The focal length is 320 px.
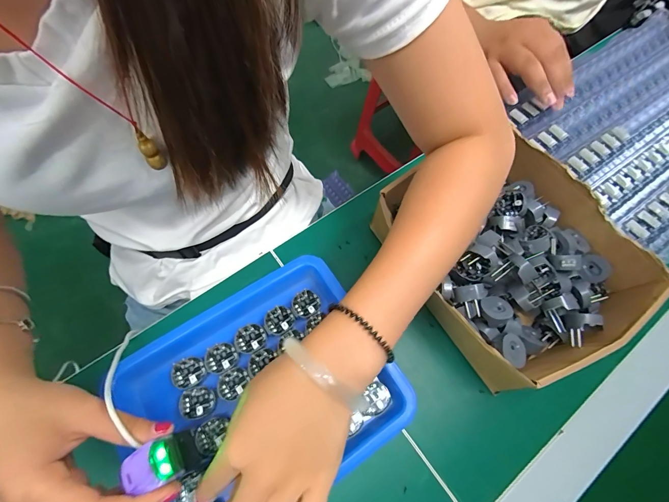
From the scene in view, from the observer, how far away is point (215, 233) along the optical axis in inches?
13.08

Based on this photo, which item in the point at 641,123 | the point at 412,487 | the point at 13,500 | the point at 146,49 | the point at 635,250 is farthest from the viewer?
the point at 641,123

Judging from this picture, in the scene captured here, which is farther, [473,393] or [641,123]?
[641,123]

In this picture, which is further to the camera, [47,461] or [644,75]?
[644,75]

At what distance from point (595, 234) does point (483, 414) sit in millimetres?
204

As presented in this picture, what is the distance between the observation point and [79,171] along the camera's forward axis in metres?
0.190

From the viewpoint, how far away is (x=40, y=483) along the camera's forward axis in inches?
6.92

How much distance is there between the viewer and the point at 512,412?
0.293m

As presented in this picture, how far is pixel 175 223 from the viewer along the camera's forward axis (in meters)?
0.309

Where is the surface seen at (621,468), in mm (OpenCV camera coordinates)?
(915, 691, 1034)

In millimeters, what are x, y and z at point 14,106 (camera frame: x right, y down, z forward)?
(-154, -69, 156)

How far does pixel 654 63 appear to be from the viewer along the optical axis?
433 mm

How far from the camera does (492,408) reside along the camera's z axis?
29.5 cm

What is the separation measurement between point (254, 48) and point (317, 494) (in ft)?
0.817

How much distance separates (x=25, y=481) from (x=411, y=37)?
32.5 centimetres

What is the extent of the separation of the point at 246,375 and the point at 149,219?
0.168m

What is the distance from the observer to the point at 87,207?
0.215 metres

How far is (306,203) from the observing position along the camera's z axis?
0.420 m

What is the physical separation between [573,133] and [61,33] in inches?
18.63

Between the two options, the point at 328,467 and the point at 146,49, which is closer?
the point at 146,49

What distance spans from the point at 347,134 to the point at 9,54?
4.003 ft

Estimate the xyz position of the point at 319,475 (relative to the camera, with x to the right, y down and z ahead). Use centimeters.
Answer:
(-0.9, 13.5, 19.6)

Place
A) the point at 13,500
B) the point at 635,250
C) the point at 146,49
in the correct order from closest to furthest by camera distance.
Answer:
the point at 146,49
the point at 13,500
the point at 635,250
